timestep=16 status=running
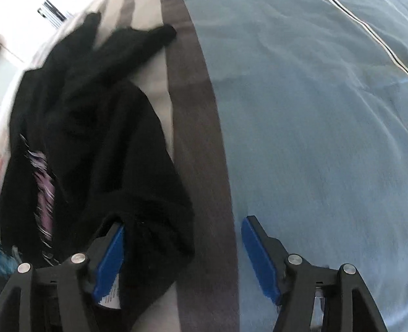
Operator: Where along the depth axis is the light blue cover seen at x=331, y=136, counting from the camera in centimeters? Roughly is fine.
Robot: 14 centimeters
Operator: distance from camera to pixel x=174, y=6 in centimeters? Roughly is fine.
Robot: 30 centimeters
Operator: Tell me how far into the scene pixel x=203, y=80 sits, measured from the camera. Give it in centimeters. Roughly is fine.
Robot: 20 centimeters
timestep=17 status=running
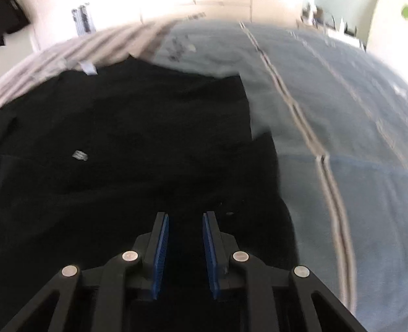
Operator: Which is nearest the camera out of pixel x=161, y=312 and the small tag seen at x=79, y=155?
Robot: pixel x=161, y=312
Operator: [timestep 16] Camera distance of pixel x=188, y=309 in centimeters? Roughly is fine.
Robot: 12 centimeters
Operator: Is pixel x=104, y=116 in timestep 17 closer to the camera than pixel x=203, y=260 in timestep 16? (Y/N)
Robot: N
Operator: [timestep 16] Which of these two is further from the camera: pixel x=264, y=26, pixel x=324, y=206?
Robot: pixel x=264, y=26
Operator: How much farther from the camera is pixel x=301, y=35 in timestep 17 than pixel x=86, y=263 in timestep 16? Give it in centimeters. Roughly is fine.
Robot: 47 centimeters
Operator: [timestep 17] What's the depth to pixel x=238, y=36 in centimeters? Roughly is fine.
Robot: 45 centimeters
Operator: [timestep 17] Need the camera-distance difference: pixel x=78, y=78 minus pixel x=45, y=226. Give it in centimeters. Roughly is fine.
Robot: 17 centimeters
